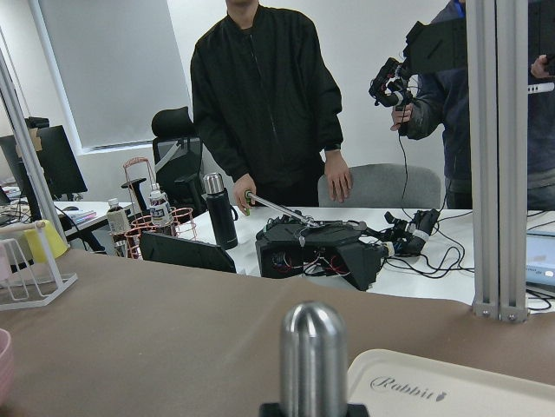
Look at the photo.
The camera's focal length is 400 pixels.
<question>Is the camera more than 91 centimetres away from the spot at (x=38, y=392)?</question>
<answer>No</answer>
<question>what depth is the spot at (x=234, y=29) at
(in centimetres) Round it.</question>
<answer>About 151 centimetres</answer>
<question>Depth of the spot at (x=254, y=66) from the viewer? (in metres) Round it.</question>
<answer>About 1.50 metres</answer>
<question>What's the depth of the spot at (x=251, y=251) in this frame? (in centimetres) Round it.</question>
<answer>About 125 centimetres</answer>
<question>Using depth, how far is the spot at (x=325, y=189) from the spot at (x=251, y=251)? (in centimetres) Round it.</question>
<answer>About 45 centimetres</answer>
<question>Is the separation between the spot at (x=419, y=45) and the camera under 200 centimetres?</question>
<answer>Yes</answer>
